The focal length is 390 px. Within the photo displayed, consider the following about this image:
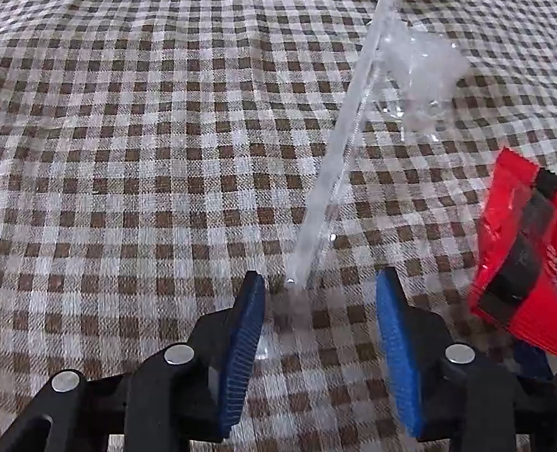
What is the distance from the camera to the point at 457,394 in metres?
0.069

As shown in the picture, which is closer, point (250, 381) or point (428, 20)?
point (250, 381)

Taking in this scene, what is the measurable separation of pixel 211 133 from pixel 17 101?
99 millimetres

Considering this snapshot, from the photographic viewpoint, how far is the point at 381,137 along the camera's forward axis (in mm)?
163

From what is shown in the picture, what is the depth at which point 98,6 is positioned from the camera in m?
0.189

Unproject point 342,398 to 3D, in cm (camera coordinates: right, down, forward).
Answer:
(1.9, 5.4, 11.3)

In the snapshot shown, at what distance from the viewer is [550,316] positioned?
0.330ft

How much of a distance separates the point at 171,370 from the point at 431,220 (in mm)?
114

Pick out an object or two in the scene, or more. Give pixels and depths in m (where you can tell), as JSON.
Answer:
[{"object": "long clear plastic strip", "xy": [344, 133]}, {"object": "checked bedspread", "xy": [72, 114], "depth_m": 0.151}, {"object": "red snack wrapper", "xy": [546, 260], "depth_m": 0.115}]

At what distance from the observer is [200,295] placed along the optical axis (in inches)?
4.89

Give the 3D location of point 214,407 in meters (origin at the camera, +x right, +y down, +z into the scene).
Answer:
(-0.013, 0.036, 0.071)

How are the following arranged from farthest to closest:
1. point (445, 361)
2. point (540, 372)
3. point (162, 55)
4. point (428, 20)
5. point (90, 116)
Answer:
point (428, 20) > point (162, 55) > point (90, 116) > point (540, 372) > point (445, 361)

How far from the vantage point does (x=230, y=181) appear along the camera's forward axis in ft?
0.483

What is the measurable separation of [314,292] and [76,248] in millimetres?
84

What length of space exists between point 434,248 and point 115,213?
120 mm

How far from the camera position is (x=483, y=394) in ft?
0.206

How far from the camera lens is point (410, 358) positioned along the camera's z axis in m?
0.078

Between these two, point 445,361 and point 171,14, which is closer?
point 445,361
